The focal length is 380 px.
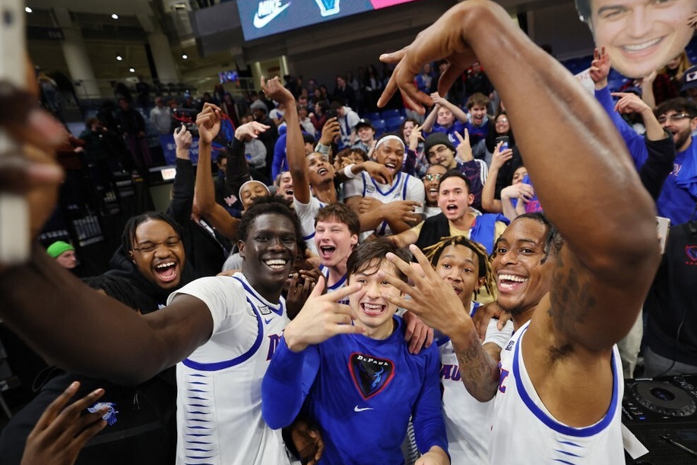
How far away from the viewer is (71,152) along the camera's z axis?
6.28 metres

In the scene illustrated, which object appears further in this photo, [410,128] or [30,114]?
[410,128]

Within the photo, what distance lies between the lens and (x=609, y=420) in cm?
114

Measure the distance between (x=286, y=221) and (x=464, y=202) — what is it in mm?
1837

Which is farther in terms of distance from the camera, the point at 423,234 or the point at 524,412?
the point at 423,234

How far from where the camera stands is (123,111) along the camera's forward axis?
10.2m

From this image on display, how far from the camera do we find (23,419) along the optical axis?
1597 millimetres

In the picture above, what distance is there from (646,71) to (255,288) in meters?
7.54

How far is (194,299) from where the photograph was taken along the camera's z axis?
1.41 m

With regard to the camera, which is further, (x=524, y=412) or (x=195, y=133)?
(x=195, y=133)

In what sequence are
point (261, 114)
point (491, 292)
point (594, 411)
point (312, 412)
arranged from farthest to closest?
point (261, 114) > point (491, 292) > point (312, 412) > point (594, 411)

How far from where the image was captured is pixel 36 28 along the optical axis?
1503 centimetres

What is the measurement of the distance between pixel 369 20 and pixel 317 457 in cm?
1601

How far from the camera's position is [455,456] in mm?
2032

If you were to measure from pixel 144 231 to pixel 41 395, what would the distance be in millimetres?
1141

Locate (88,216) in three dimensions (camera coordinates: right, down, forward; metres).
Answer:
(-4.38, -0.27, 6.51)

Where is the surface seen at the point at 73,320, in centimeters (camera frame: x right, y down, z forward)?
(-46, 15, 65)

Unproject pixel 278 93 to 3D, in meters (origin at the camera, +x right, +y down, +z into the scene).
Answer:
(-0.60, -1.20, 3.33)

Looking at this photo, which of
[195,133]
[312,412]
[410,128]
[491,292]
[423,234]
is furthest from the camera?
[410,128]

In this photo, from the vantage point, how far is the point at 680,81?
19.9ft

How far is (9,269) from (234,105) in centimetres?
1368

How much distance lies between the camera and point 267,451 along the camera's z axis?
181 centimetres

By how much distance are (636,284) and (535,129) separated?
13.1 inches
